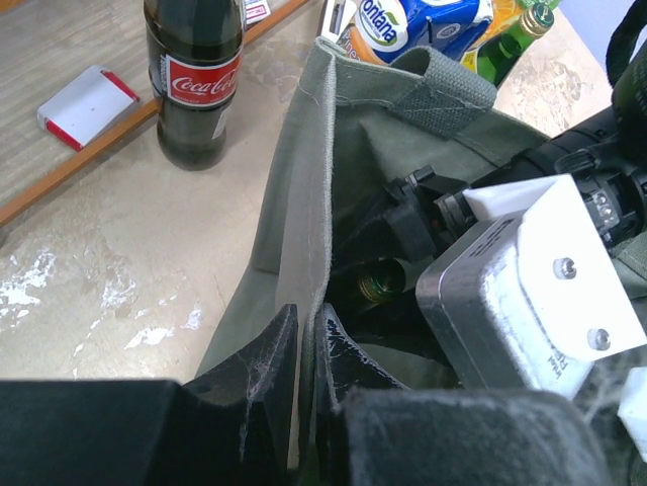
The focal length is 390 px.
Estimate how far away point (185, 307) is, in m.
0.371
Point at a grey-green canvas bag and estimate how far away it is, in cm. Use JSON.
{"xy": [365, 124], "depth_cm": 18.1}
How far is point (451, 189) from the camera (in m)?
0.157
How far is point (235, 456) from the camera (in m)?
0.054
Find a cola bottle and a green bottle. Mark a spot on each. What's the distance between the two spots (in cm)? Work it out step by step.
Cola bottle: at (194, 35), depth ≈ 23.0 cm
Green bottle: at (497, 56), depth ≈ 39.0 cm
Offset across the image ≈ 25.7 cm
Depth offset = 39.0 − 23.0 = 16.0 cm
Distance = √(offset across the image² + depth offset²) = √(25.7² + 16.0²) = 30.3 cm
